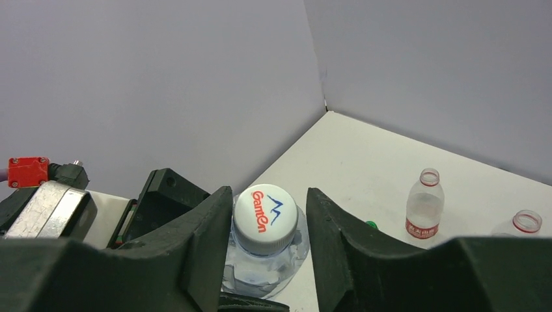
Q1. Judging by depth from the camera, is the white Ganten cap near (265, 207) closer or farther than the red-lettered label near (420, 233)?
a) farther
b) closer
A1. b)

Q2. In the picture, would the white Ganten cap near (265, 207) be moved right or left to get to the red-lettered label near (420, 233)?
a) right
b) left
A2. a)

